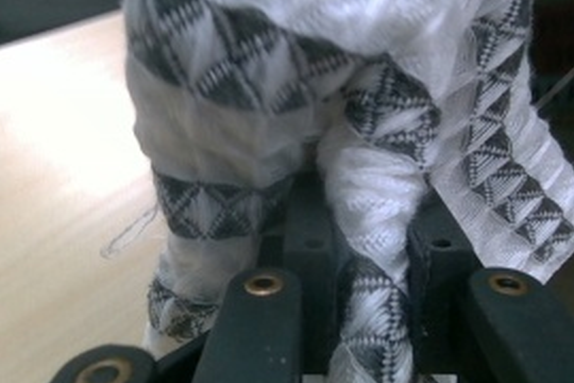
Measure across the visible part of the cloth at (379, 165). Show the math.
True size ≈ 9.4 cm
Opposite edges: (159, 199), (550, 139)
Apparent size = √((550 - 159)² + (199 - 139)²) = 396 px
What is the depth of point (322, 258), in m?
0.075
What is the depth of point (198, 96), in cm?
7.7
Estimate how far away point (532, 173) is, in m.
0.113
